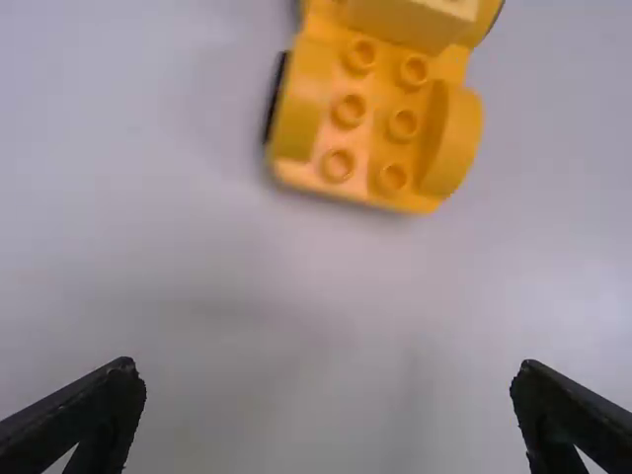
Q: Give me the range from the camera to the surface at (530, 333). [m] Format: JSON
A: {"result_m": 0.15}
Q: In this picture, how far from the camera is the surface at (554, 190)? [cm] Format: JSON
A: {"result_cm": 15}
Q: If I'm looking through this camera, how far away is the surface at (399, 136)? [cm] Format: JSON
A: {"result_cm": 11}
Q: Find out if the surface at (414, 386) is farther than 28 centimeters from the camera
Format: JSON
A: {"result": false}
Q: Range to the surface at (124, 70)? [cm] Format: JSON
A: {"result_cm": 12}
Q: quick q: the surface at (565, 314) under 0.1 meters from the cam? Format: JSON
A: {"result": false}
